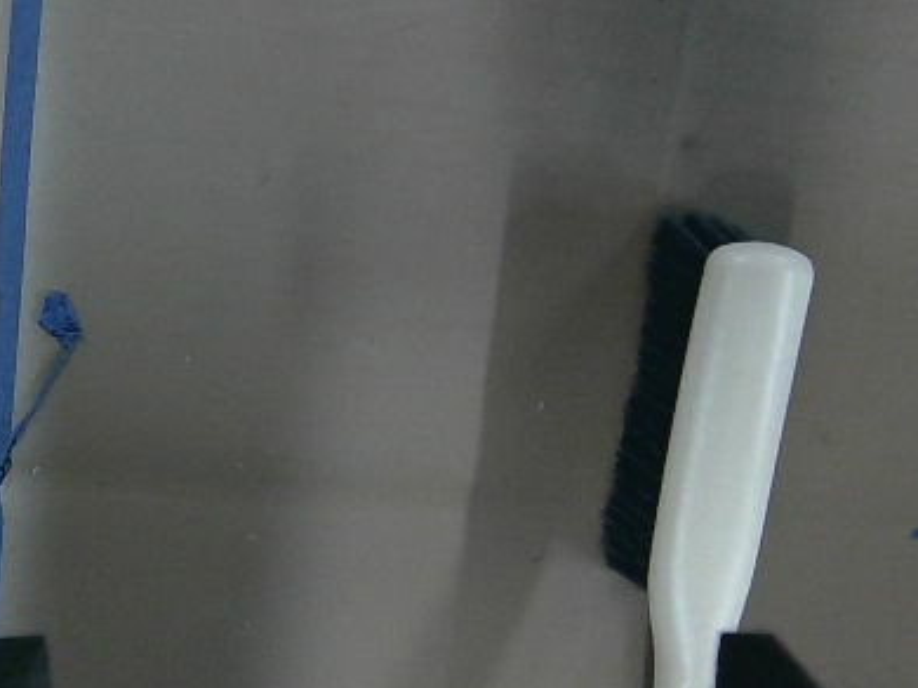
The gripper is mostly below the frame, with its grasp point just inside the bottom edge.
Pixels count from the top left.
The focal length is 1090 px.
How far does the hand have to reach forward to get level with the handle located at (756, 283)? In cm, please. Roughly is fine. Tell me briefly.
Answer: About 21 centimetres along the axis.
Identify whether the handle located at (756, 283) is left or right of the gripper in the image. Tell me briefly.
Answer: That's right.
